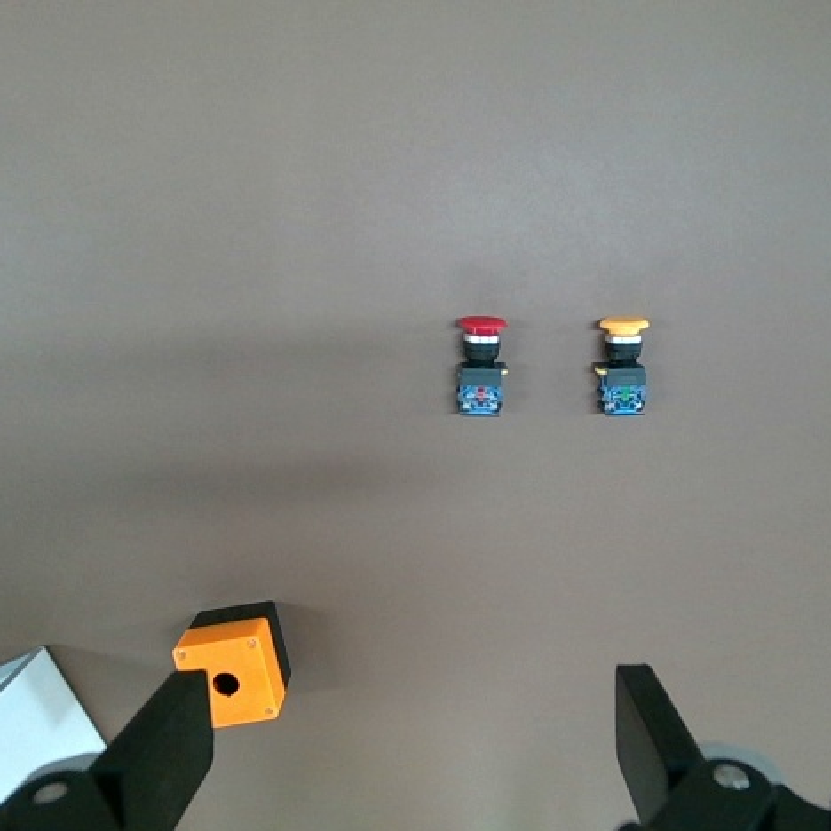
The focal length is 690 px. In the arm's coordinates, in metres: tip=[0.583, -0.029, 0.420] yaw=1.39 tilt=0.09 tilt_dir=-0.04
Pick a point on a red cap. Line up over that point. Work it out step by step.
Red cap: at (483, 327)
Going straight down, the gripper lands at: (433, 396)
Gap right in the image ≈ 0.041 m
Gap up in the image ≈ 0.058 m
Image right, in the arm's axes = (cos(yaw), sin(yaw)) = (cos(1.39), sin(1.39)) = (0.180, 0.984)
Image up, in the arm's axes = (-sin(yaw), cos(yaw)) = (-0.984, 0.180)
Move = gap right · image right + gap up · image up = 0.041 · (0.180, 0.984) + 0.058 · (-0.984, 0.180) = (-0.050, 0.051) m
Goal = tip + move = (0.583, -0.029) + (-0.050, 0.051) = (0.533, 0.022) m
Length of the move = √((-0.050)² + 0.051²) = 0.071 m
Lined up before moving (within 0.02 m)? 0.071 ≥ 0.02, so no
